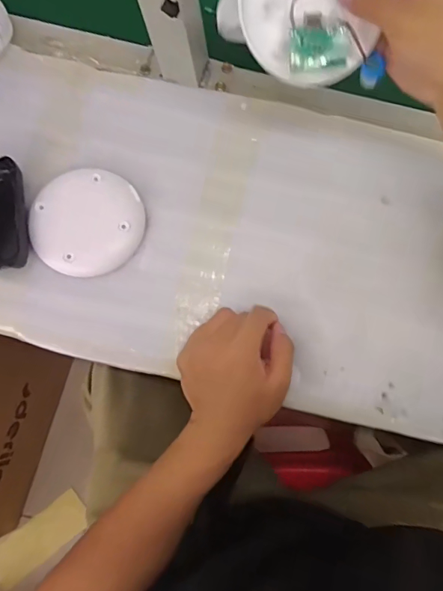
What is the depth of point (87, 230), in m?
0.42
